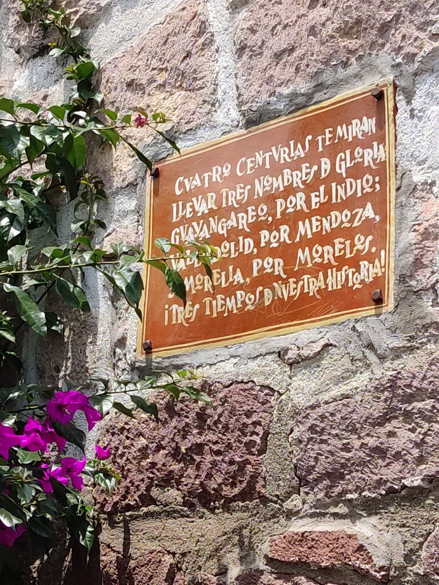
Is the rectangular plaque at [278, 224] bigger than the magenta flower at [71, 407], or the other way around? the rectangular plaque
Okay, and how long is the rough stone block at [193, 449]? 0.25 m
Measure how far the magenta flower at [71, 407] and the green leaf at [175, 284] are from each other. 0.23 m
